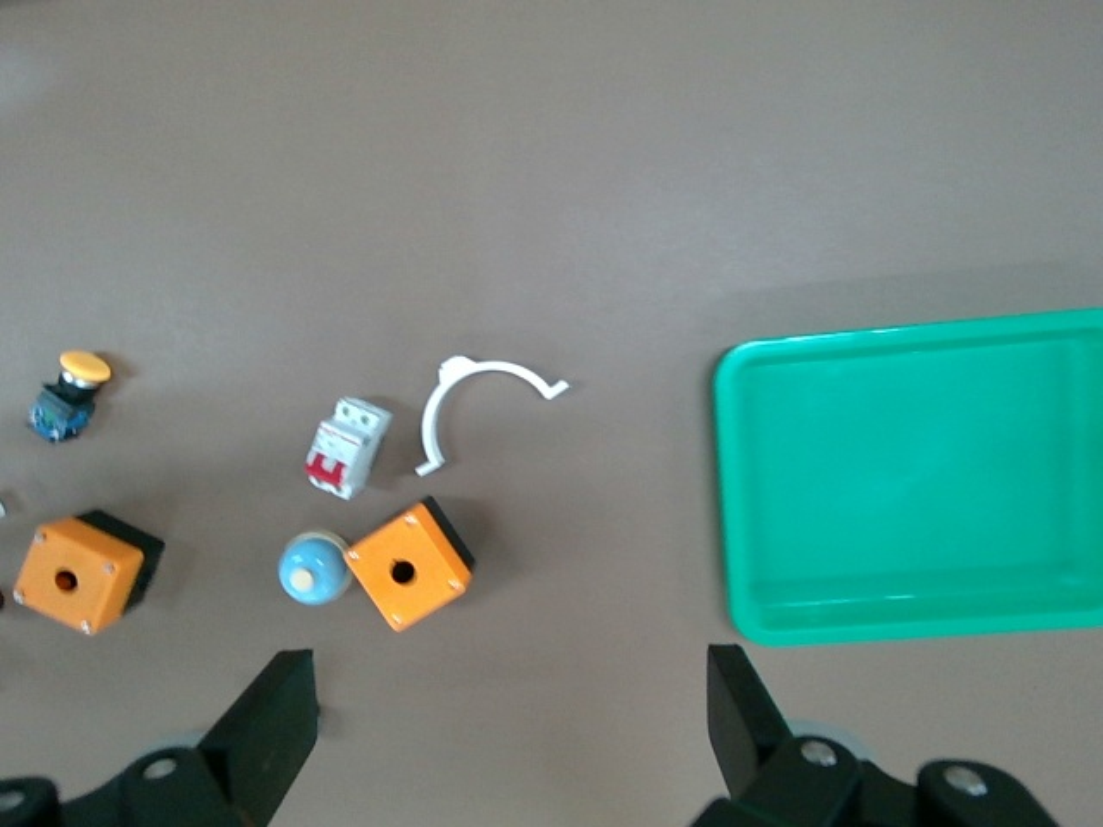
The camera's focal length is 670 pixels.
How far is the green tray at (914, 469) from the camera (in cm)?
56.7
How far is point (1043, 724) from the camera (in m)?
0.59
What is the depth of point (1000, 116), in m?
0.53
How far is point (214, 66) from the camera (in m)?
0.56
